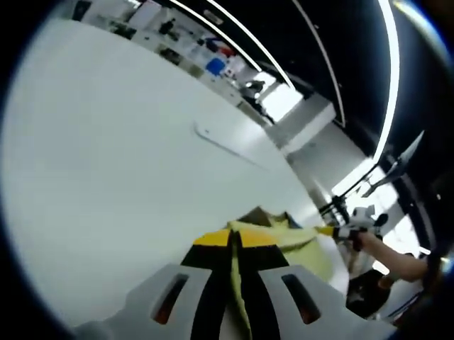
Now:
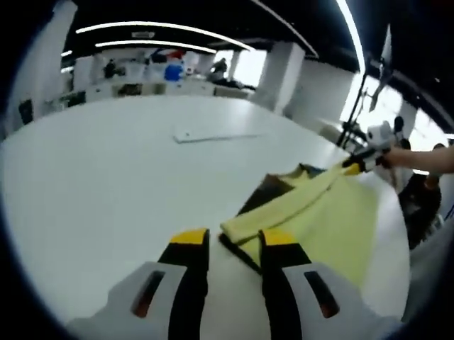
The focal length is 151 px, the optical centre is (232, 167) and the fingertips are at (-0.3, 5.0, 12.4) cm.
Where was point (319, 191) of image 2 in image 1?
[291, 243]
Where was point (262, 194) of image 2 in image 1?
[248, 220]
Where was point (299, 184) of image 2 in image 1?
[279, 228]
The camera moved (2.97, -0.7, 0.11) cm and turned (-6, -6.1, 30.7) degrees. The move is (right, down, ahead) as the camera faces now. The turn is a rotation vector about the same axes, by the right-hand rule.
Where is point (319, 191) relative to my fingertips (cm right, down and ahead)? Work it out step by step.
Same point in image 1: (291, 243)
Lens distortion: too large to triangulate
Estimated depth ≈ 23.6 cm
Right of the camera ≈ 15.5 cm
Down from the camera ≈ 4.4 cm
Offset = (right, down, depth) − fingertips = (15.5, 4.4, 23.6) − (-0.3, 5.0, 12.4) = (15.8, -0.6, 11.2) cm
Between the fingers? no
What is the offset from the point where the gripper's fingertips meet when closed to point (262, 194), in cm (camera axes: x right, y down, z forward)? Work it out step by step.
Same point in image 1: (248, 220)
Lens distortion: small
With the camera's turn undone = (248, 220) rotated by (6, 6.1, -30.7) degrees = (284, 185)
Parallax in x = 284 − 262 = 22 px
Pixels from centre = 284 − 232 = 52 px
Depth = (focal length × move right − pixels from centre × move ahead) / parallax = (151 × 2.97 − 52 × 0.11) / 22 = (448.47 − 5.72) / 22 = 442.75 / 22 = 20.1 cm
Right of the camera = (x − centre x) × depth / focal length = (262 − 232) × 20.1 / 151 = 4.0 cm
Down from the camera = (y − centre y) × depth / focal length = (194 − 167) × 20.1 / 151 = 3.6 cm
Offset = (right, down, depth) − fingertips = (4.0, 3.6, 20.1) − (-0.3, 5.0, 12.4) = (4.3, -1.4, 7.7) cm
Between the fingers? no
